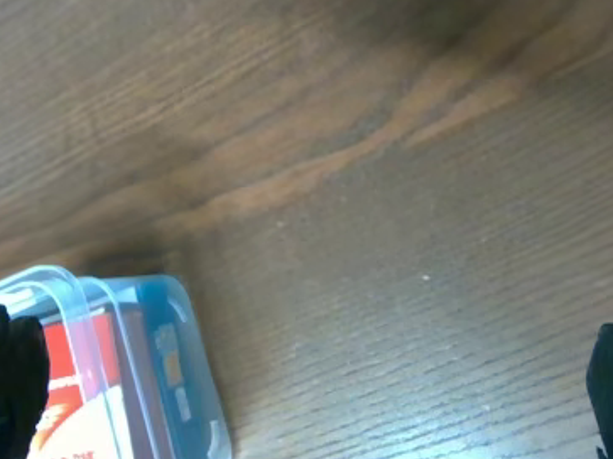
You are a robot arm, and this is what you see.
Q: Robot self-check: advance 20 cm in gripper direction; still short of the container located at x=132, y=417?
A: no
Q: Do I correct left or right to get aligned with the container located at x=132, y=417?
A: Left.
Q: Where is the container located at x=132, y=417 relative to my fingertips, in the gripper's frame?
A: Left 8.4 cm, then down 13.5 cm, then forward 10.4 cm.
